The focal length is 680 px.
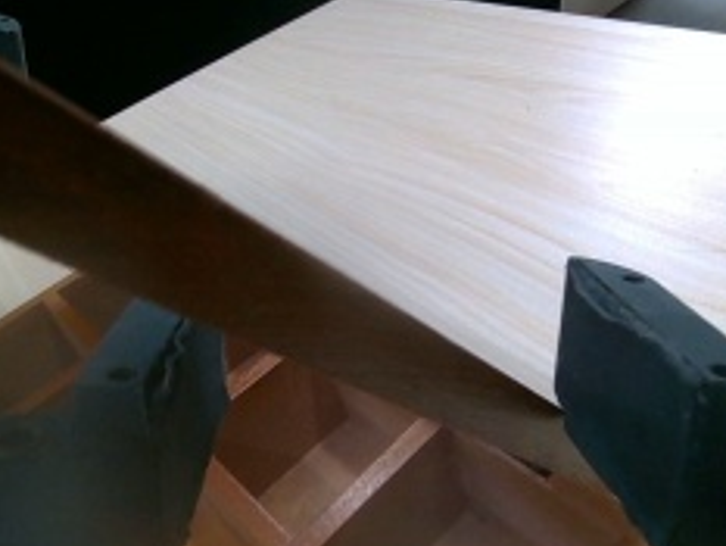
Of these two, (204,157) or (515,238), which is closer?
(515,238)

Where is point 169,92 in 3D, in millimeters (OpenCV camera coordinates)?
(-177, -166, 612)

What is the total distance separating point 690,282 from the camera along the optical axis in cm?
29.5

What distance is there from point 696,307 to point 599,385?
8.72 inches

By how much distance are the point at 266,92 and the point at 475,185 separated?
0.243m

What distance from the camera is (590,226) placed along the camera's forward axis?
13.28 inches

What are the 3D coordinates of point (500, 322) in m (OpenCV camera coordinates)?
(0.060, 0.022, 0.301)

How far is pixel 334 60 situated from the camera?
0.575 m

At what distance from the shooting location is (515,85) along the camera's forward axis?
46.4 cm

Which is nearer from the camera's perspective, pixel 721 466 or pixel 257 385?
pixel 721 466

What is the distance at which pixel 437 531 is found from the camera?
0.228 meters

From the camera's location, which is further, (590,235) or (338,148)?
(338,148)

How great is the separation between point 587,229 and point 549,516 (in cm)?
16.5

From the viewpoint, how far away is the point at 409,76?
51.4 centimetres

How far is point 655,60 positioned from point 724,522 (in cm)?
43.4

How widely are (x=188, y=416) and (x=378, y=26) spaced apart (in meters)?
0.581

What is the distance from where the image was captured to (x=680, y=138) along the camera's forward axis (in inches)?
14.78

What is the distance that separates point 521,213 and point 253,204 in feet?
0.547

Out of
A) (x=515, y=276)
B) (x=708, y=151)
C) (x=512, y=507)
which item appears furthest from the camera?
(x=708, y=151)

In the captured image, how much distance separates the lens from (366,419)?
0.875 feet

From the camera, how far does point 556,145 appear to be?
39.8 centimetres

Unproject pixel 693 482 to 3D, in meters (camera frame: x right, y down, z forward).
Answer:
(0.035, 0.022, 0.074)

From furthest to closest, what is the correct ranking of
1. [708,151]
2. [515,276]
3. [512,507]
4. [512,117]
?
[512,117], [708,151], [515,276], [512,507]
